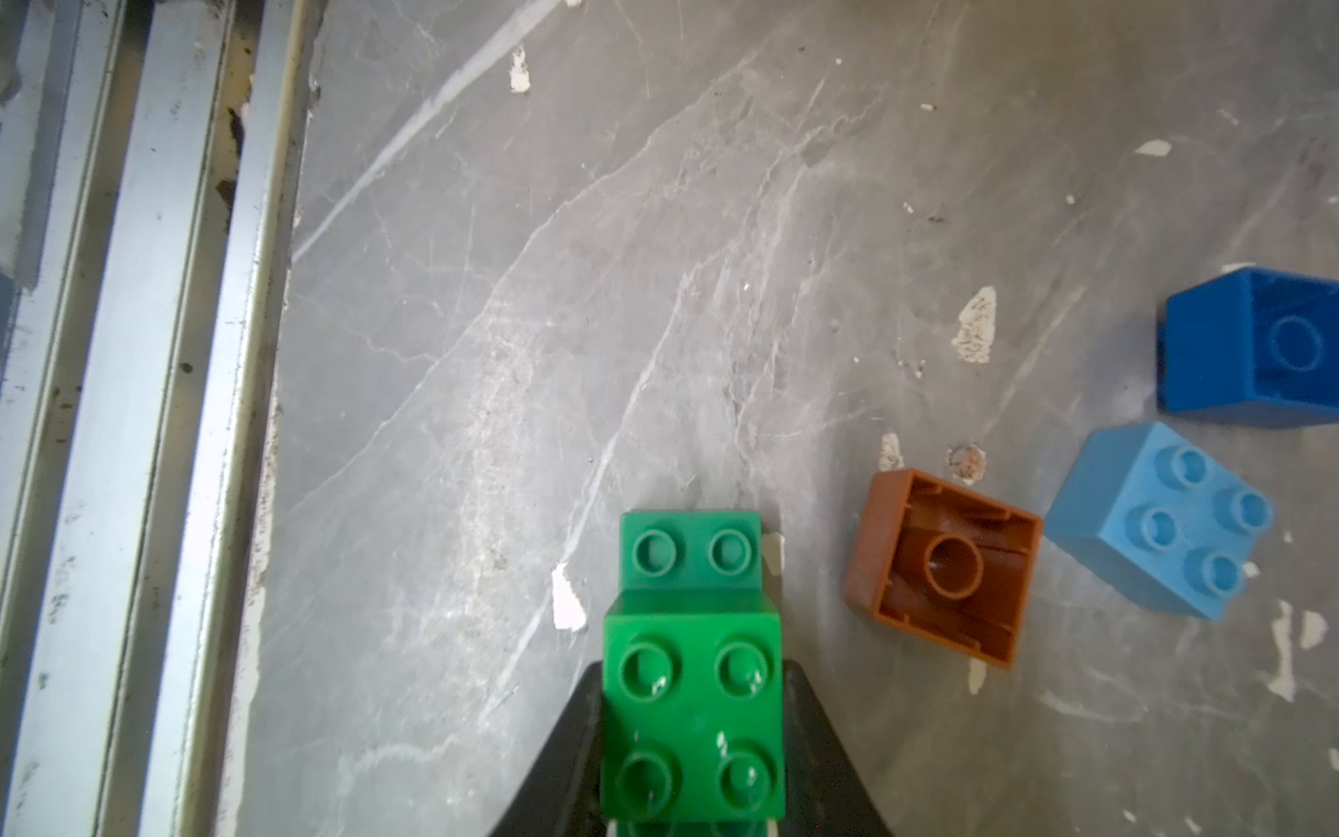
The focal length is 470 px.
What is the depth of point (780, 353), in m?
0.118
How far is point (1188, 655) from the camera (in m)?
0.113
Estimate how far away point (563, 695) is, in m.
0.108
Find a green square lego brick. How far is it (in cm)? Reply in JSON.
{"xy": [694, 762], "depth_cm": 7.6}
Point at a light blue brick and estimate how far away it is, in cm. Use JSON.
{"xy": [1155, 515], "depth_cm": 10.0}
